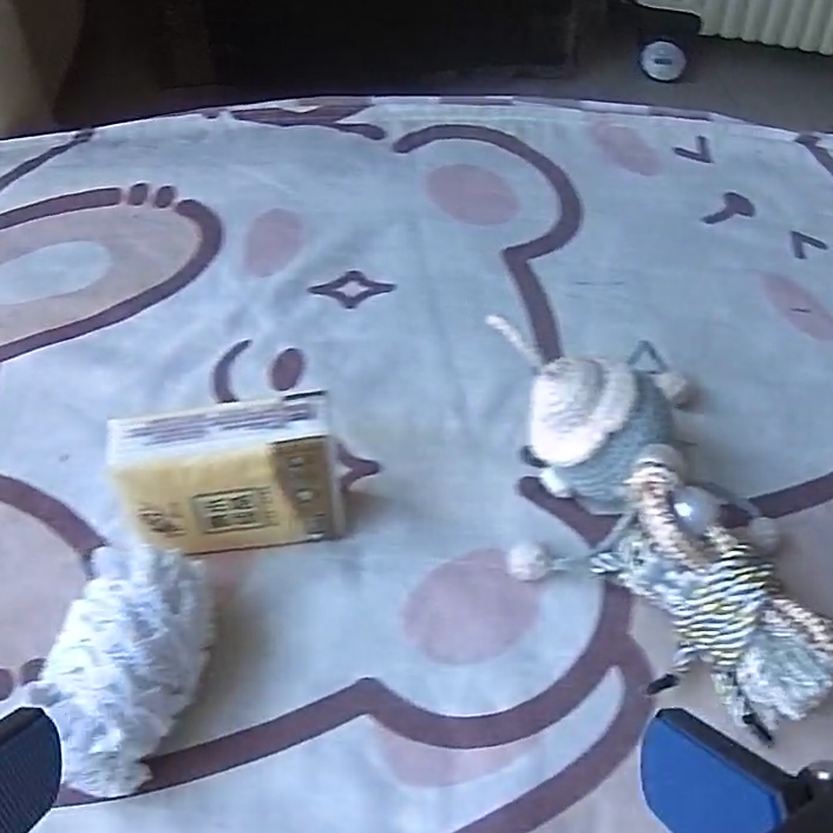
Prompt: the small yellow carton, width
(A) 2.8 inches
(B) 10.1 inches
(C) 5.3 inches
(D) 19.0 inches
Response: A

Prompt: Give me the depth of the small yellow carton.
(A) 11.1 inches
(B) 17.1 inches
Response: A

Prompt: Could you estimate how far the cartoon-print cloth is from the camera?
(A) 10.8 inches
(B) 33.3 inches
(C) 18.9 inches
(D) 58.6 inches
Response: A

